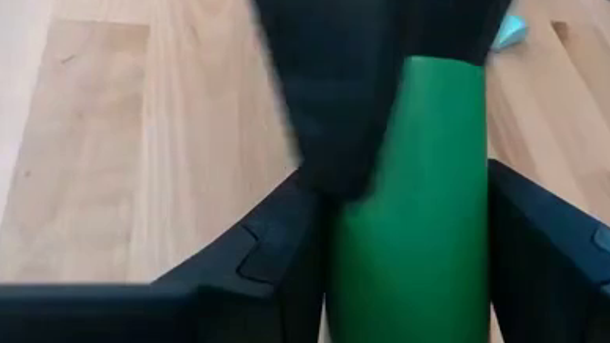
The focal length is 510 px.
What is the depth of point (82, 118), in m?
0.234
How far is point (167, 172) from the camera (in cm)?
22.8
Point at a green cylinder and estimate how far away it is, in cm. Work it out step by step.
Pixel: (409, 260)
Edge pixels: (338, 218), (486, 218)
Apparent size = 486 - 338 = 148 px
True size ~ 2.5 cm
Depth = focal length * true size / apparent size = 510 * 2.5 / 148 = 8.6 cm
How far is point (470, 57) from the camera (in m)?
0.115
